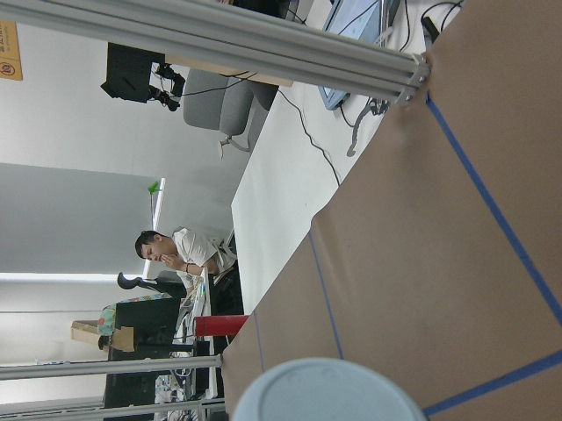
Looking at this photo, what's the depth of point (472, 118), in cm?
around 48.9 centimeters
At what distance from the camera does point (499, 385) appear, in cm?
around 43.2 centimeters
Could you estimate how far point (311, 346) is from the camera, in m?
around 0.835 meters
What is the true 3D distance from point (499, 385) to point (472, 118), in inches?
around 11.9 inches
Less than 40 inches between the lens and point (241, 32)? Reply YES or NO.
YES
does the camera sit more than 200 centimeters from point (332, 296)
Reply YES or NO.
NO
